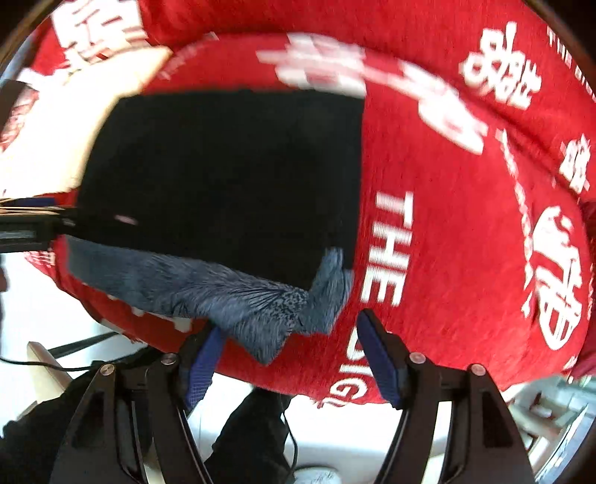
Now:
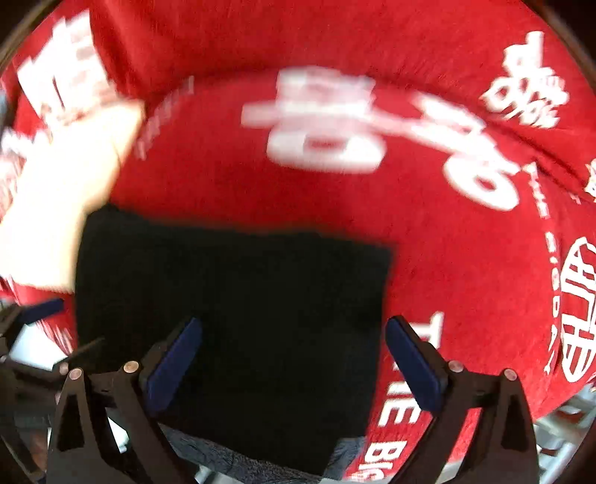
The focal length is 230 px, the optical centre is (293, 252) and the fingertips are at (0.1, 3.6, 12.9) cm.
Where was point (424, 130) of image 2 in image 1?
[404, 85]
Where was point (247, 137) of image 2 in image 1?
[260, 68]
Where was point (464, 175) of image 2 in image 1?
[434, 116]
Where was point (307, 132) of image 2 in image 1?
[310, 71]
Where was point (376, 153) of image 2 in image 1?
[363, 89]
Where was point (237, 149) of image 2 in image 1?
[252, 73]
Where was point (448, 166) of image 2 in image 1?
[421, 108]
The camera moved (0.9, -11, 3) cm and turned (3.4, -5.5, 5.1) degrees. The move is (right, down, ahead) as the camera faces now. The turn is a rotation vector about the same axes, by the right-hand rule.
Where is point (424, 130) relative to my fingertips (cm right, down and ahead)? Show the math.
In image 1: (404, 85)
Lens distortion: too large to triangulate
Estimated depth: about 22.2 cm
Right of the camera: about 16.2 cm
Down from the camera: about -15.2 cm
From the fingertips = (right, down, depth) - fingertips = (16.2, -15.2, 22.2) - (0.1, 3.6, 12.9) = (16.1, -18.8, 9.3) cm
Is that point where the fingertips would close? no
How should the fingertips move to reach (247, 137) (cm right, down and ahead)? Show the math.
In image 1: (260, 68)
Lens distortion: too large to triangulate
Estimated depth: about 23.6 cm
Right of the camera: about -5.3 cm
Down from the camera: about -13.2 cm
From the fingertips = (right, down, depth) - fingertips = (-5.3, -13.2, 23.6) - (0.1, 3.6, 12.9) = (-5.4, -16.8, 10.7) cm
Is that point where the fingertips would close? no
